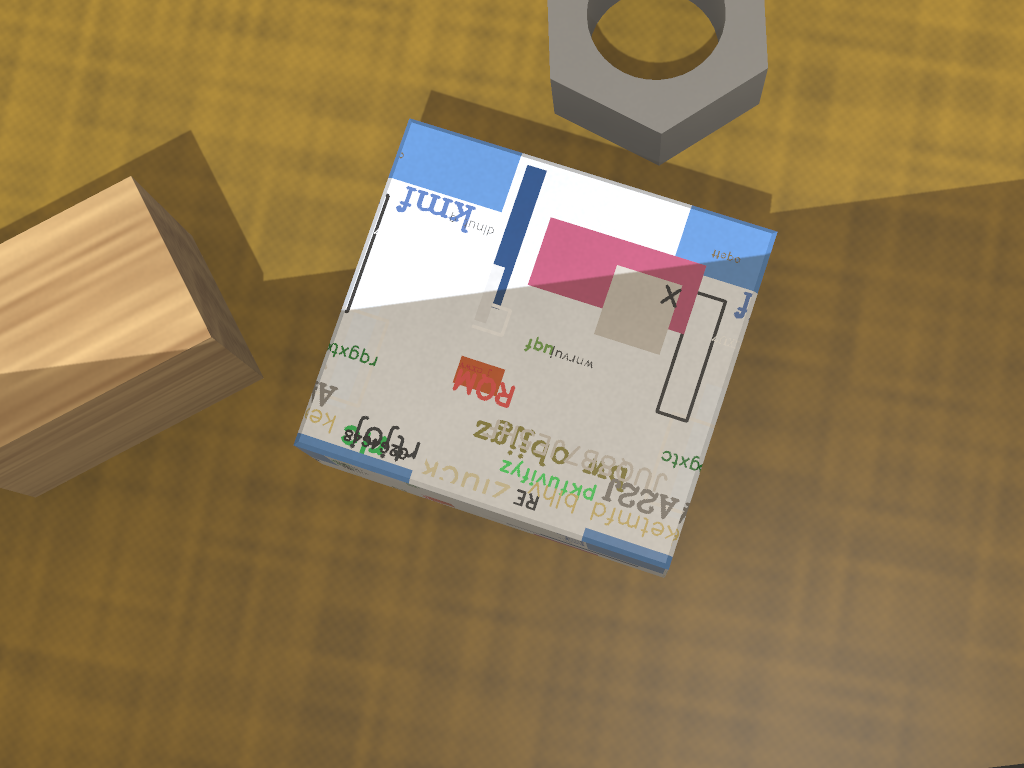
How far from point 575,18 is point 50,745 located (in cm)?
16.2

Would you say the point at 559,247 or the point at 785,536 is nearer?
the point at 559,247

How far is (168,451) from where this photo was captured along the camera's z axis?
1.061 ft

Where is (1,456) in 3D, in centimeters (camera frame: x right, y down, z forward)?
(-8.4, 1.2, 28.7)

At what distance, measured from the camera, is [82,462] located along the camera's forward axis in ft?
1.039

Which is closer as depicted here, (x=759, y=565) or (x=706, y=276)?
(x=706, y=276)

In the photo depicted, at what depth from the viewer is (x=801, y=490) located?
315 mm

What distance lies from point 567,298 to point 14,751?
0.131 metres

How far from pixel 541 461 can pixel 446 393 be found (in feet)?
0.064

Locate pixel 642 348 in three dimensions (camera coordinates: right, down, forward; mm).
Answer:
(22, -6, 290)

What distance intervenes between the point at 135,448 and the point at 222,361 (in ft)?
0.115

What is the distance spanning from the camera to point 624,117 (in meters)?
0.308

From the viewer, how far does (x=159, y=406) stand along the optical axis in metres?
0.307

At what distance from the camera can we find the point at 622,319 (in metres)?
0.291

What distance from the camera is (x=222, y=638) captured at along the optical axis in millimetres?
317

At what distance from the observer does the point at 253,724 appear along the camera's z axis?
31.4 centimetres

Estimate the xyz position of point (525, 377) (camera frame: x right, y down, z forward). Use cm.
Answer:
(0.2, -0.1, 29.0)

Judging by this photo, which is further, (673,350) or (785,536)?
(785,536)

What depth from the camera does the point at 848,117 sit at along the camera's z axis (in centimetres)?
32.5

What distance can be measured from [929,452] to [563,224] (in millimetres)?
80
